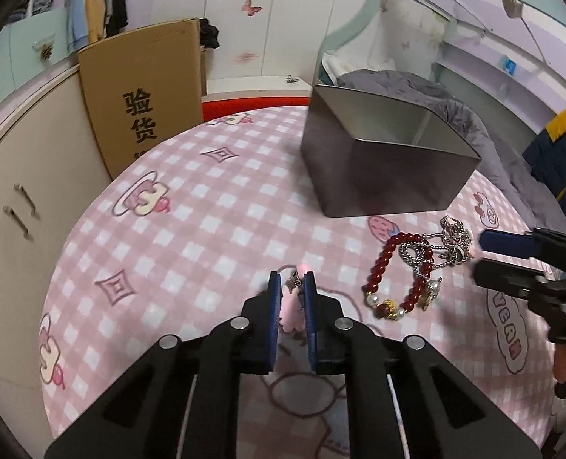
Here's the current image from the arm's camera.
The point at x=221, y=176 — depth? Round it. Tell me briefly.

Looks like 18 cm.

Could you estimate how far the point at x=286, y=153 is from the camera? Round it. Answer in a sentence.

The camera is 21 cm from the point at x=286, y=153.

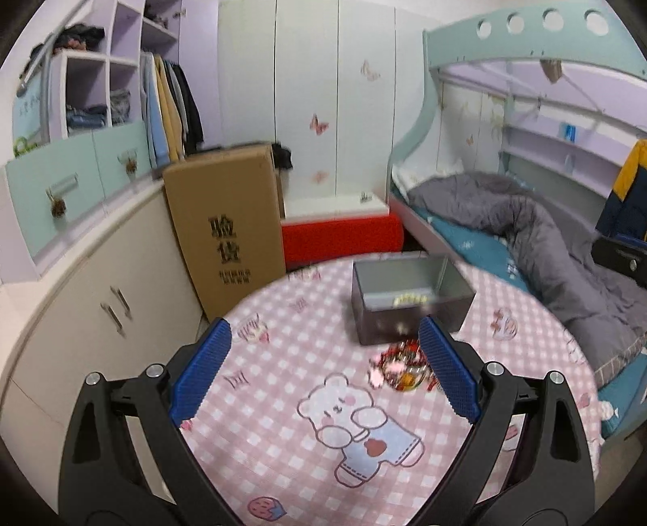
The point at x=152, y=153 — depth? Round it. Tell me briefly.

Looks like 82 cm.

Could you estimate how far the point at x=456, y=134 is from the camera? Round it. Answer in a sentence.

The camera is 157 cm from the point at x=456, y=134.

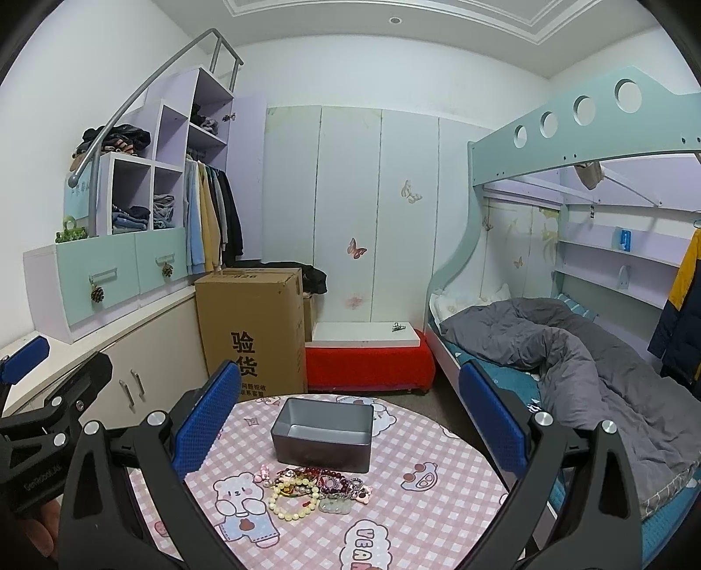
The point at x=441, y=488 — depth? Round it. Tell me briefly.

Looks like 29 cm.

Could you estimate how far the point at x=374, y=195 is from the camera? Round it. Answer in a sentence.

The camera is 163 cm from the point at x=374, y=195.

